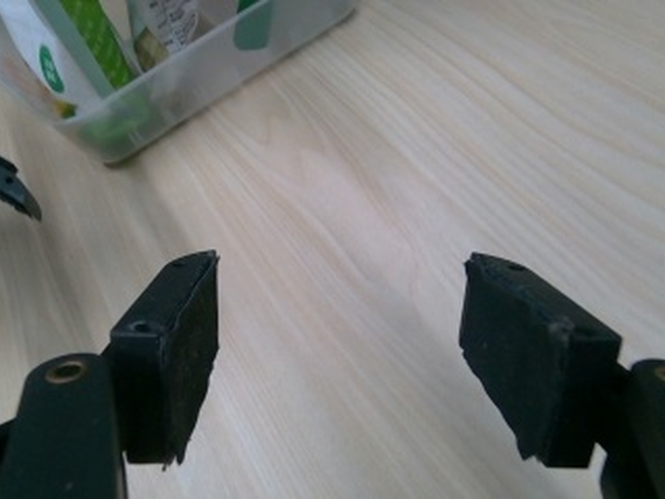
What is the distance between the camera and the spot at pixel [402, 127]?
Estimated at 0.266m.
How far away does the bin at [200, 71] sit from the point where this was shot?
0.270m from the camera.
Work out how far the spot at pixel [82, 290] is from the camera's viewpoint.
0.251m, roughly.
Which is farther out, the spot at pixel [321, 231] or the spot at pixel [177, 171]?
The more distant is the spot at pixel [177, 171].
Taking 0.1m as the threshold, is the spot at pixel [107, 167] beyond it from the camera? Return a boolean.
True
